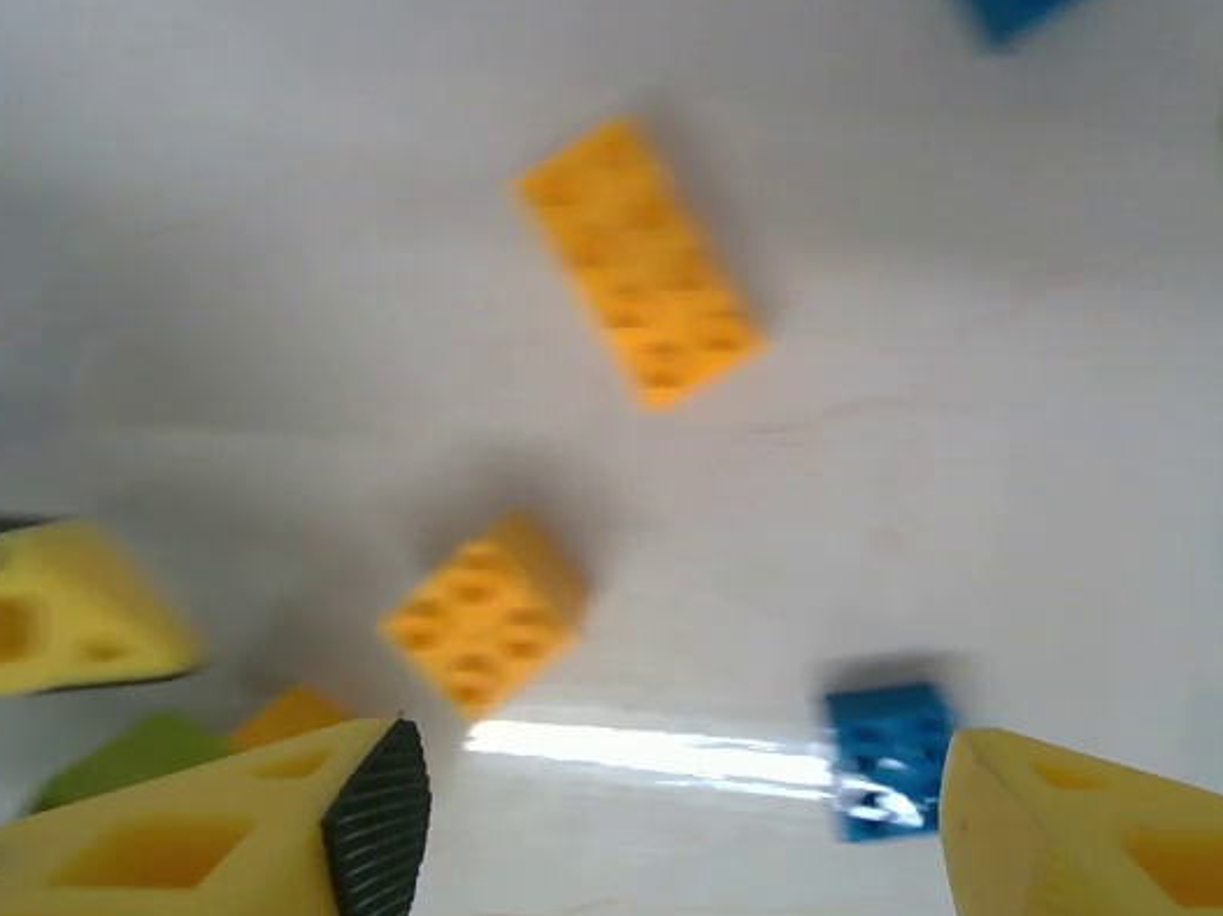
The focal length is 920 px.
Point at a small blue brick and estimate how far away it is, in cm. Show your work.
Location: (889, 749)
Edge pixels: (884, 686), (903, 838)
Span in pixels = sqrt((903 - 884)^2 + (838 - 686)^2) = 153 px
Actual span: about 3.6 cm
Distance = focal length * actual span / span in pixels = 920 * 3.6 / 153 = 21.6 cm
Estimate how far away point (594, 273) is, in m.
0.212
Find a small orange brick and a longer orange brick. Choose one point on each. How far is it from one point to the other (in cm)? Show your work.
Small orange brick: pixel (484, 614), depth: about 20.1 cm
Longer orange brick: pixel (633, 259), depth: about 21.2 cm
Offset across the image: about 8.7 cm
Depth offset = 21.2 - 20.1 = 1.1 cm
Total distance = sqrt(offset across the image^2 + depth offset^2) = sqrt(8.7^2 + 1.1^2) = 8.8 cm
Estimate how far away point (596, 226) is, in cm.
21.2
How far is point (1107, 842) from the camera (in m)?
0.068
